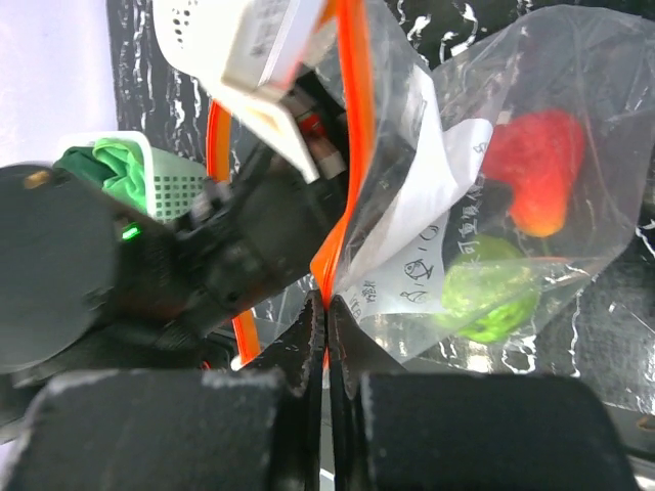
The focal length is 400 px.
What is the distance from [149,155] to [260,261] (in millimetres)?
349

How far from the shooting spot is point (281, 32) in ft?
0.411

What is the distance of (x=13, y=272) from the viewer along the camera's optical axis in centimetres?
11.2

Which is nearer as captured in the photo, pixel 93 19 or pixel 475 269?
pixel 475 269

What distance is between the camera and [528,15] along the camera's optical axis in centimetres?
27.4

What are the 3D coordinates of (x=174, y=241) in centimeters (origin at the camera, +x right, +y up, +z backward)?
(-6.3, 0.3, -15.9)

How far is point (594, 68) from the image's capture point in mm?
251

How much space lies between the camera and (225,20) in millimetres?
119

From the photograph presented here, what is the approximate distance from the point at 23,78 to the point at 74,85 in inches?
3.07

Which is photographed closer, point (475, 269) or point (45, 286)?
point (45, 286)

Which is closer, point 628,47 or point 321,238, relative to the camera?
point 321,238

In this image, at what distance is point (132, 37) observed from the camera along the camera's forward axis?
67.7 centimetres

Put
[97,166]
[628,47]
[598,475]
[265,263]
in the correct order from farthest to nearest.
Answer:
[97,166] → [628,47] → [265,263] → [598,475]

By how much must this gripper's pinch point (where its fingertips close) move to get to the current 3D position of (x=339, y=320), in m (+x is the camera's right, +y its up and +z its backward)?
(0.004, 0.000, 0.037)

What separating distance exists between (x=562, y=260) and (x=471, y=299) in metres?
0.068

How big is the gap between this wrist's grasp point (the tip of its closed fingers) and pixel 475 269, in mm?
189

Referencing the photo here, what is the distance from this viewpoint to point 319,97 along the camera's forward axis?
188 mm

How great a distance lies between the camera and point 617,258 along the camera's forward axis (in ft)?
0.842

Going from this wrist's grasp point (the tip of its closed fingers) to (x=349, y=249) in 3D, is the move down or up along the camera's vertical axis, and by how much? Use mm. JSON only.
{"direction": "up", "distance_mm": 20}

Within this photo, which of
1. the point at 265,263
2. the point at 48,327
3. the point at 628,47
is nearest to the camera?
the point at 48,327

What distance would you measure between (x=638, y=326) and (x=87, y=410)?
31.1 cm

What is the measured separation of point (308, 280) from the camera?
1.482ft

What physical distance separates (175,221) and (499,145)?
0.742ft

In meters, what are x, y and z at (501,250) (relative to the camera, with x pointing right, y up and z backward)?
(0.127, 0.000, -0.297)

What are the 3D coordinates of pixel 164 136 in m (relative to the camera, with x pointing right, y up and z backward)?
(-0.267, 0.181, -0.637)

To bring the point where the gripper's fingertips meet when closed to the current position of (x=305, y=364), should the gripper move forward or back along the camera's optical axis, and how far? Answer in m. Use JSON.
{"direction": "back", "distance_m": 0.067}

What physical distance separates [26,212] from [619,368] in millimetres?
329
